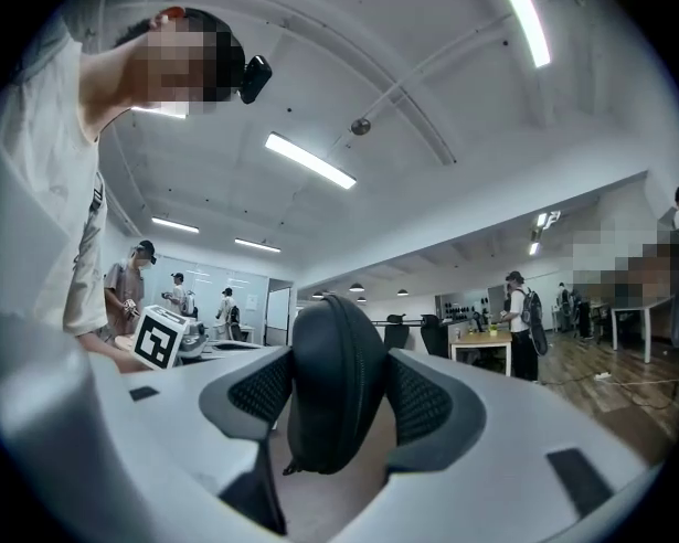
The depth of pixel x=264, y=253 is 5.27 m.
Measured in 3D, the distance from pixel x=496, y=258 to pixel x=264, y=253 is 7.75 m.
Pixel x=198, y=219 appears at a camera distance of 4.00 m.
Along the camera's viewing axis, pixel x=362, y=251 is 3.51 m out.
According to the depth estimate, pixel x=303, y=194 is 3.37 m from the camera.
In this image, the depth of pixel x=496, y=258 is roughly 4.25 m.
